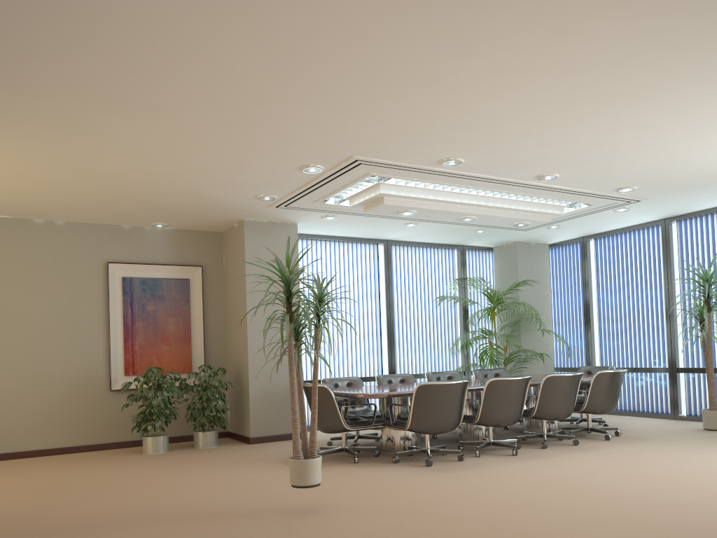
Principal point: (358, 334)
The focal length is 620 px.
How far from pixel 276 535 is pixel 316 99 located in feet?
10.1

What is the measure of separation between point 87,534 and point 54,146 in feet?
10.7

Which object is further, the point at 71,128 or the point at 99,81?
the point at 71,128

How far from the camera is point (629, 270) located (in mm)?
10058

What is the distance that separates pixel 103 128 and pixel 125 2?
1.92m

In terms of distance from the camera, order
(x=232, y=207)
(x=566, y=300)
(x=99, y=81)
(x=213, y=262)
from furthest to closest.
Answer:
(x=566, y=300) > (x=213, y=262) > (x=232, y=207) > (x=99, y=81)

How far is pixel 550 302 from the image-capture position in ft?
36.8

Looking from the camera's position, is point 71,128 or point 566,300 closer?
point 71,128

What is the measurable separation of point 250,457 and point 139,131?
149 inches

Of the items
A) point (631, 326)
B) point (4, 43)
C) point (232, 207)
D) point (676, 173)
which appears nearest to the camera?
point (4, 43)

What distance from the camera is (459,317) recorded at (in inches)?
438

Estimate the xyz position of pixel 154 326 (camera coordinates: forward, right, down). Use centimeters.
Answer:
(860, -284, -11)

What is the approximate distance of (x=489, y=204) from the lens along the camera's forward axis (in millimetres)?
7665

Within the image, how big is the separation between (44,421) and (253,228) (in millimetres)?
3686

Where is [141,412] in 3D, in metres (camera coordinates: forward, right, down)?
(7.84, -2.76, 0.99)

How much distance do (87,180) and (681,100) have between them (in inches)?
217

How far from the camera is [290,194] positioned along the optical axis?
23.5 ft

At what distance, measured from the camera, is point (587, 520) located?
4111 millimetres

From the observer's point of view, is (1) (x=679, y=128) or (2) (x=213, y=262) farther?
(2) (x=213, y=262)

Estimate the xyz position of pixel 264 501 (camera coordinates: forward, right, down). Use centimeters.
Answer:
(500, -76, 135)

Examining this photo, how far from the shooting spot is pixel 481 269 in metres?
11.5

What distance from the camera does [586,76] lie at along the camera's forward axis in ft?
14.2

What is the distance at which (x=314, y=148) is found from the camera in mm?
5600
